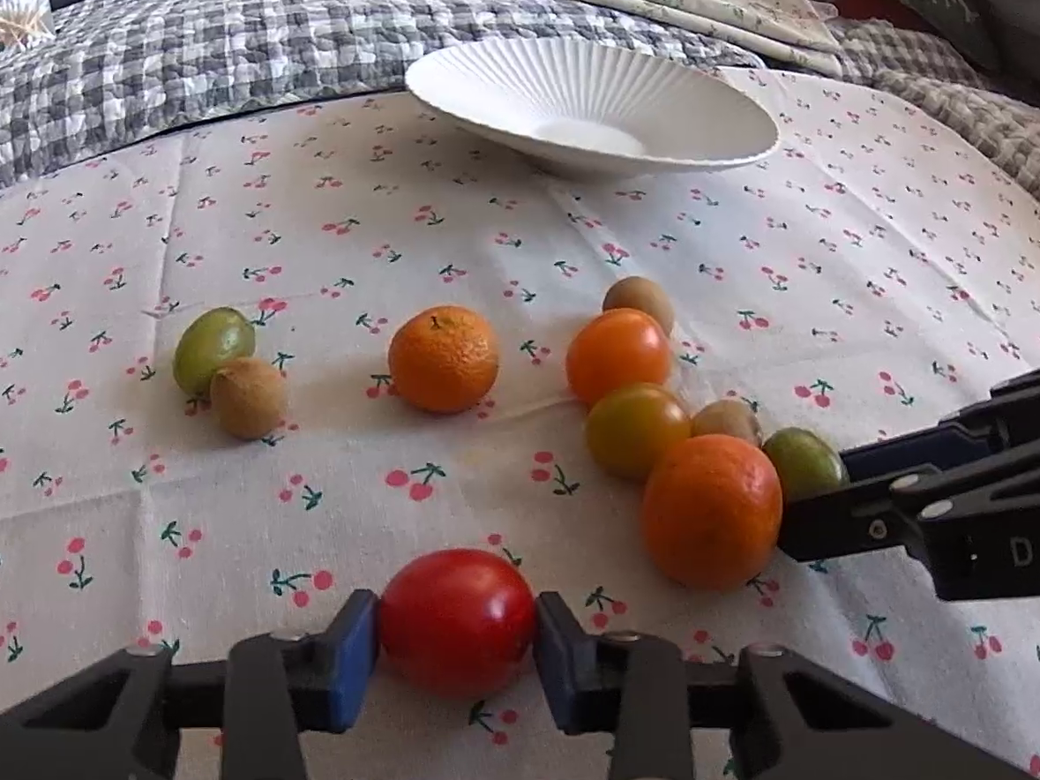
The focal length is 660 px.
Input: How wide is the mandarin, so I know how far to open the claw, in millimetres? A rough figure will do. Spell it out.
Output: Thirty-six millimetres
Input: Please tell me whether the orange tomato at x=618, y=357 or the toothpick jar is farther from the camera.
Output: The toothpick jar
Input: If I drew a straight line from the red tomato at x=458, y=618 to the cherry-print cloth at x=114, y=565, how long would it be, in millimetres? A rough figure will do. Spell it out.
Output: One hundred sixteen millimetres
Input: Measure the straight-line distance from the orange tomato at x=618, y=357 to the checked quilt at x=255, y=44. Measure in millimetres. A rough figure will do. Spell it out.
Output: Three hundred seventy-nine millimetres
